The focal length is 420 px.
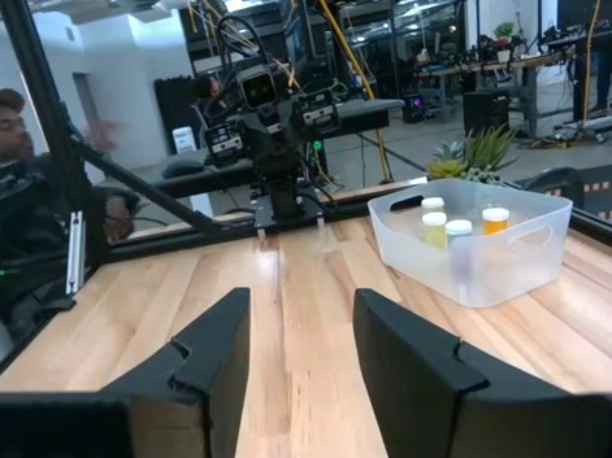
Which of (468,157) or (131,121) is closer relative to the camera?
(468,157)

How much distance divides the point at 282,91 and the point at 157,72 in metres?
4.279

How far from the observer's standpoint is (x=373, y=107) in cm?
122.0

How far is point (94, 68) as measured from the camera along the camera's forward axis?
4251mm

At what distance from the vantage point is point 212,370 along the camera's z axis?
6.4cm

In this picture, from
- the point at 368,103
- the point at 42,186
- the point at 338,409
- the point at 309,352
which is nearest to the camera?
the point at 338,409

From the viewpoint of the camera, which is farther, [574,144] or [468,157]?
[574,144]

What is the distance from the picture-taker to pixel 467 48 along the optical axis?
14.425ft

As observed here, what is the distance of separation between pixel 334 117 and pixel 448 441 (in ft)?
1.826

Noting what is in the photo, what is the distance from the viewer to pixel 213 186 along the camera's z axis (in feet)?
3.408

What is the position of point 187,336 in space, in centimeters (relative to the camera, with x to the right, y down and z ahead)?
(-2.2, 2.0, 7.5)

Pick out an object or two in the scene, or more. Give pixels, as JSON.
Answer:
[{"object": "small bottles", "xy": [451, 227]}]

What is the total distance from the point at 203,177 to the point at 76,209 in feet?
1.212

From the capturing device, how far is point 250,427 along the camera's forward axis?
33.3 centimetres

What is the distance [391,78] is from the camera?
14.898 ft

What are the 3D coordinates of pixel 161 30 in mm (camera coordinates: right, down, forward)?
(-1485, -2045, 4224)

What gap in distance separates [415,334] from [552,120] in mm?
4466

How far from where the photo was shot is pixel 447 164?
692 millimetres
